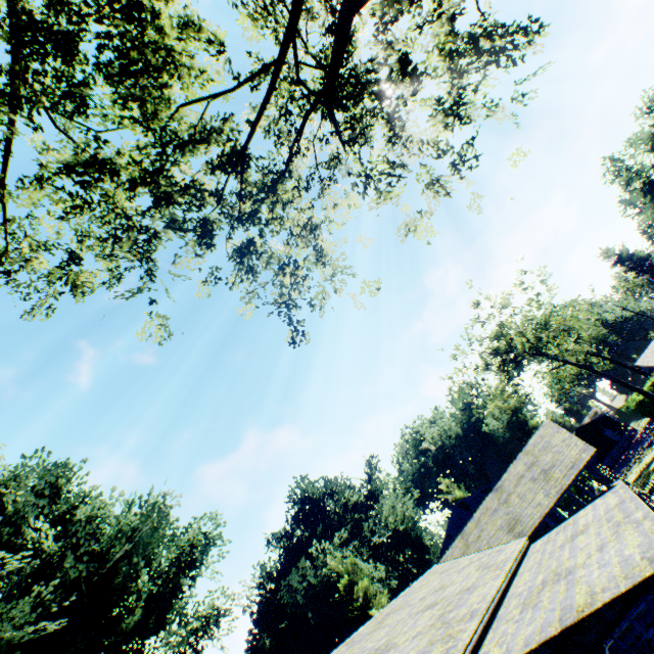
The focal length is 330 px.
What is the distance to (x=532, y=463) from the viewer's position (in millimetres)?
16203

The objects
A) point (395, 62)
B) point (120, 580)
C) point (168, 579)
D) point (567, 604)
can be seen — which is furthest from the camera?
point (168, 579)

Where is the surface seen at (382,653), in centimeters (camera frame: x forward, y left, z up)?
(817, -139, -816)

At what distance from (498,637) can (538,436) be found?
13.9 meters

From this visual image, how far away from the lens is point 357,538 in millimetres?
46875

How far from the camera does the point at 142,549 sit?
27391 millimetres

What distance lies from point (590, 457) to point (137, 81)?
61.6 ft

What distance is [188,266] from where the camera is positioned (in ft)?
35.2

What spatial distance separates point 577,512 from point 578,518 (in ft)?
4.56

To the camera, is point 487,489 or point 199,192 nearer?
point 199,192

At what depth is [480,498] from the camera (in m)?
34.6

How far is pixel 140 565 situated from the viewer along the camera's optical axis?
1086 inches

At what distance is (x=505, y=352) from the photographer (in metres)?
40.2

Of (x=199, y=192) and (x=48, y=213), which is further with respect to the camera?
(x=48, y=213)

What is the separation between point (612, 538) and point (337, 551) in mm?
41404

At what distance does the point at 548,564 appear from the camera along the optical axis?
27.2ft

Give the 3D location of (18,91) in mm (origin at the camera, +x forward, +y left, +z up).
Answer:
(6625, 6242, 4772)

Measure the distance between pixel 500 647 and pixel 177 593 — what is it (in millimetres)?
34232

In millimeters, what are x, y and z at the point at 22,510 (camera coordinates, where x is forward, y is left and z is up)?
(23453, 21804, -13156)

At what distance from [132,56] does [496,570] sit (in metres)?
16.2

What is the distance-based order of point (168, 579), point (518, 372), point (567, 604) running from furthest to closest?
point (518, 372), point (168, 579), point (567, 604)

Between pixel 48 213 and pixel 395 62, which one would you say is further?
pixel 48 213

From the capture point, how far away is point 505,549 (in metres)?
12.6
